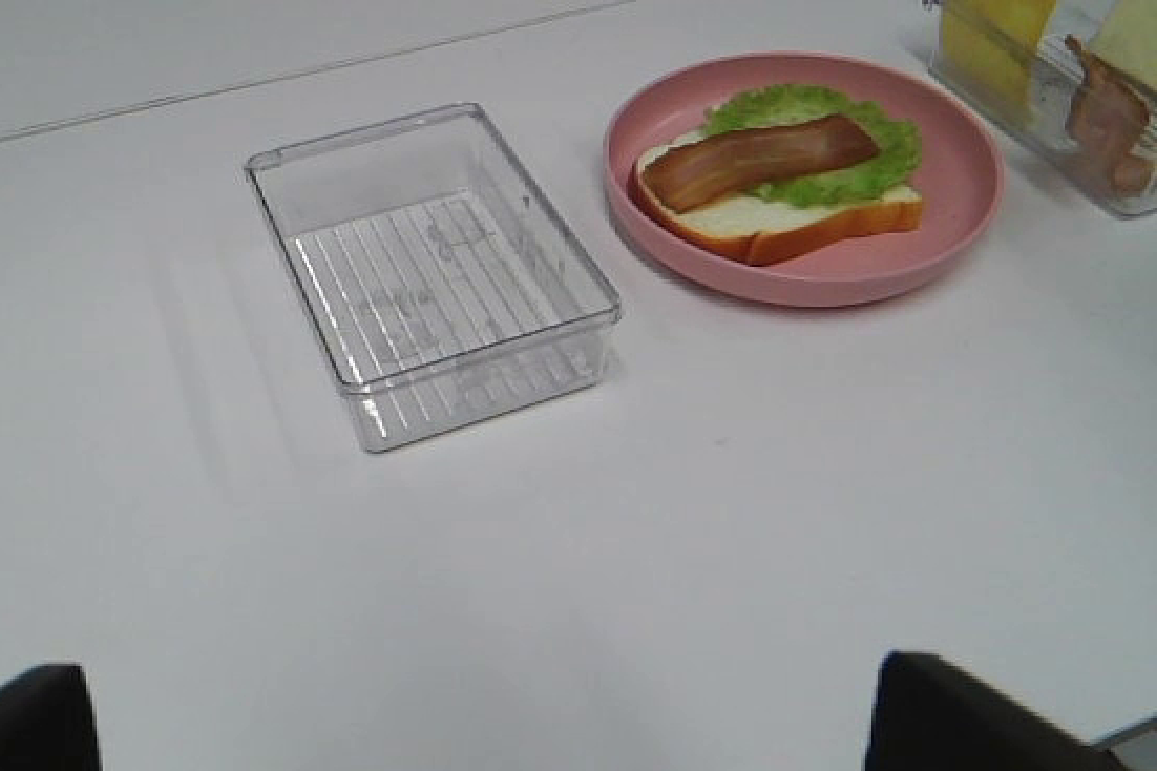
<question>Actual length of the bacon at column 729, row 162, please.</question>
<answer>approximately 12.6 centimetres</answer>
